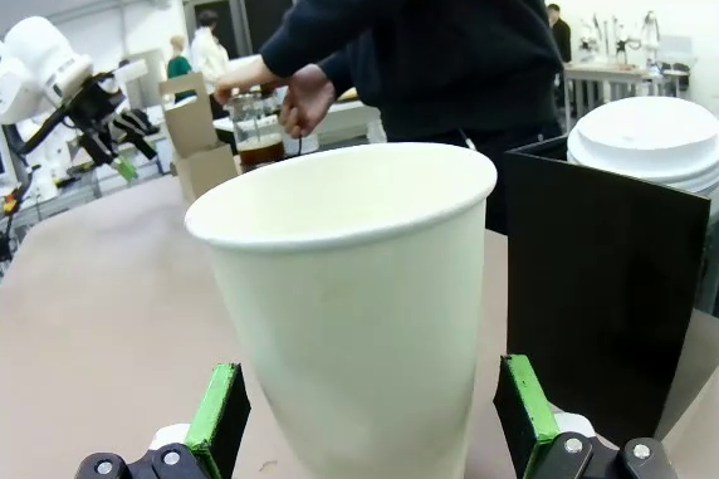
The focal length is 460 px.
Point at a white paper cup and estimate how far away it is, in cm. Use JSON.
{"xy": [353, 322], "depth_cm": 9.5}
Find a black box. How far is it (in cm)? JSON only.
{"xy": [605, 284], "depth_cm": 18.8}
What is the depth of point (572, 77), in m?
4.245
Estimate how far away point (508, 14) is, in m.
0.544
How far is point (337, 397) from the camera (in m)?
0.110
